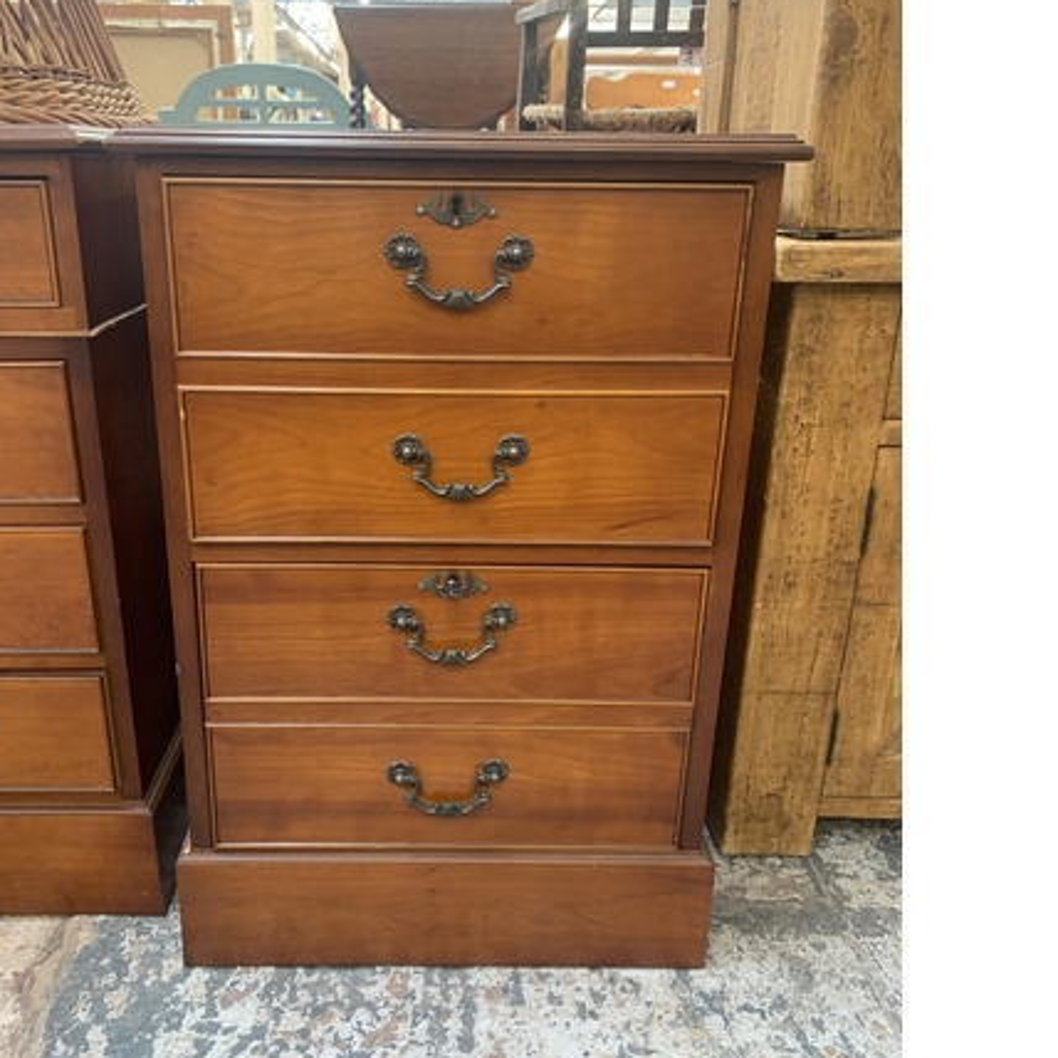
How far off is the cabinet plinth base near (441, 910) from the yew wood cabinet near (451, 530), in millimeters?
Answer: 388 millimeters
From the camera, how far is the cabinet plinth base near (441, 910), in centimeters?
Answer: 106 centimeters
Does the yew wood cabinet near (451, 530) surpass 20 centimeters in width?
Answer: yes
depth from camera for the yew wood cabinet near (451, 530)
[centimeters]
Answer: 96 centimeters
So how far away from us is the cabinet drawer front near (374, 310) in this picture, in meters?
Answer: 0.90 meters
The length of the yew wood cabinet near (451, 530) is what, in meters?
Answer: 0.72 meters
